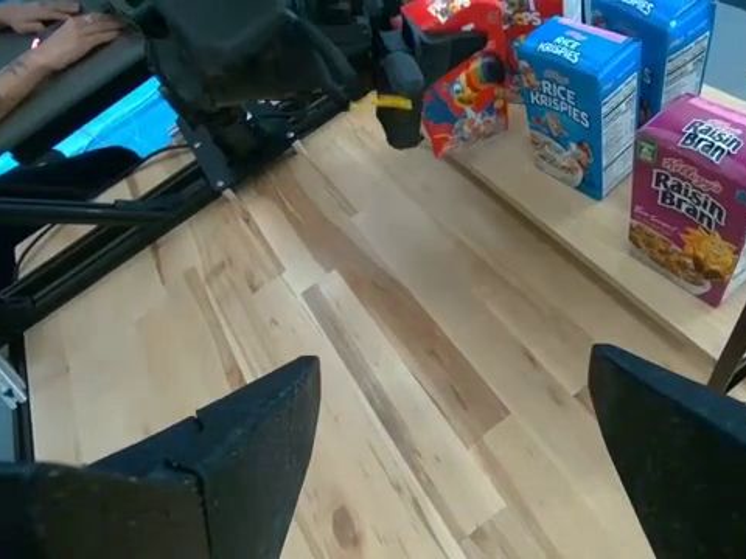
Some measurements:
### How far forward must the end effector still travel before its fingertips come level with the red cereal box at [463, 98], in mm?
320

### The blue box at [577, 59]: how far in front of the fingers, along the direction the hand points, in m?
0.229

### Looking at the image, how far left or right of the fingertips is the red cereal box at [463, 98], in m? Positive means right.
+0.035

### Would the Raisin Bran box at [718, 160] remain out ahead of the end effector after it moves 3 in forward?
Yes

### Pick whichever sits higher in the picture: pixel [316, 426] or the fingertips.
The fingertips

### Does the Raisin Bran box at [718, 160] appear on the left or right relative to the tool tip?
right

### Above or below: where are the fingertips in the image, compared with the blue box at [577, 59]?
Below

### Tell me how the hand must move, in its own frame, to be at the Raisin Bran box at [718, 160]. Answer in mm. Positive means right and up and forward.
[+135, +26, +142]

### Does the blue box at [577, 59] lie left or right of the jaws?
right

